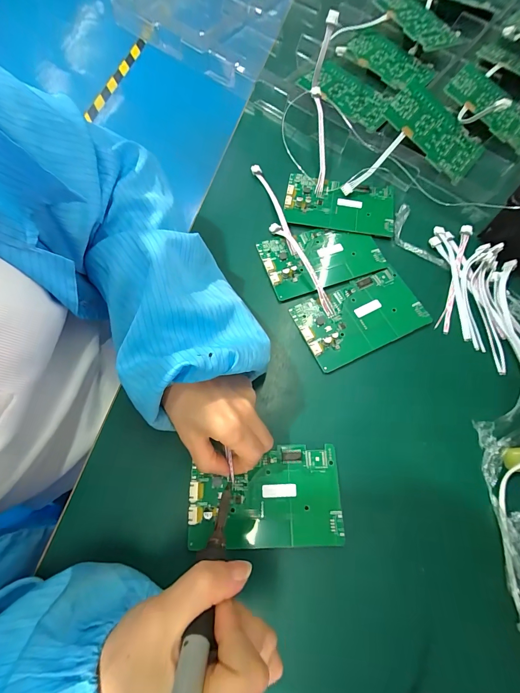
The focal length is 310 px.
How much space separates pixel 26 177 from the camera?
0.206 meters

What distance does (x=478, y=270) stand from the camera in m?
0.343

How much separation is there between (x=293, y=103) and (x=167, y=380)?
0.408 metres

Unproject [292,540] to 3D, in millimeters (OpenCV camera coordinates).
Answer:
(28, 165, 262)

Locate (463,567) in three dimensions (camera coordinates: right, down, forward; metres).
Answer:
(0.170, 0.185, 0.259)

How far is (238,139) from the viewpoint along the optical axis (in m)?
0.424

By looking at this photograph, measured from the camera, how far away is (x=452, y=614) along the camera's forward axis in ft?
0.818

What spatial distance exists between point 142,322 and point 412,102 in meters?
0.434

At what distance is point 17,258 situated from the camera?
0.682ft

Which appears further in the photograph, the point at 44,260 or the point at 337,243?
the point at 337,243

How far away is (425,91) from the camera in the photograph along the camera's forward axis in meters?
0.399

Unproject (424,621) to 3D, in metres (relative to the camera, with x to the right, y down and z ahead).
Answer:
(0.132, 0.221, 0.248)

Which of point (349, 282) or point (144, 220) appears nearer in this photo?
point (144, 220)

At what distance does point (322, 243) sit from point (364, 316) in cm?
10.0

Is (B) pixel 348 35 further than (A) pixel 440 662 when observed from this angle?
Yes

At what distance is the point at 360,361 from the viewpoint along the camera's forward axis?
1.043 ft

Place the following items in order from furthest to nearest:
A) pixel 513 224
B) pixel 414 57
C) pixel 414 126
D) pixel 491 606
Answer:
pixel 414 57
pixel 414 126
pixel 513 224
pixel 491 606

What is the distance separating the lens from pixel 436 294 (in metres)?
0.340

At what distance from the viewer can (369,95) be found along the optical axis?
0.432m

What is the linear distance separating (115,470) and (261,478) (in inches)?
6.07

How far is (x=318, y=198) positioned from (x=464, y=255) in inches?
7.17

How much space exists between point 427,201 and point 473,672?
44.5 centimetres

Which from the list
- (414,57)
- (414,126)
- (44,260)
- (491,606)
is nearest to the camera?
(44,260)
